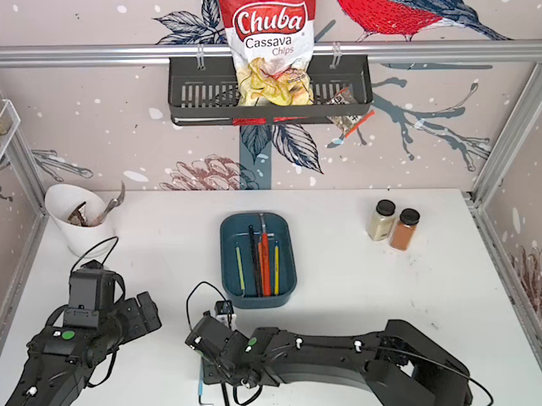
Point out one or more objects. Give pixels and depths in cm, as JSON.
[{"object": "green hex key", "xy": [240, 262], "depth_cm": 109.5}, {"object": "long black hex key", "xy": [250, 227], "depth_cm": 113.0}, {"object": "red hex key", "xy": [265, 241], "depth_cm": 111.4}, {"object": "red handled brush", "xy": [334, 144], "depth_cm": 118.5}, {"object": "pale spice bottle", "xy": [381, 222], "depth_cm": 108.8}, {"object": "orange spice bottle", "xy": [402, 238], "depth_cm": 110.0}]
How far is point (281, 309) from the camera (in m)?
1.010
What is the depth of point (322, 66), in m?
0.950
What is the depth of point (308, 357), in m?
0.605
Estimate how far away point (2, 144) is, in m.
0.893
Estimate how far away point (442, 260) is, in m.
1.095
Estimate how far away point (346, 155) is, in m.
1.208
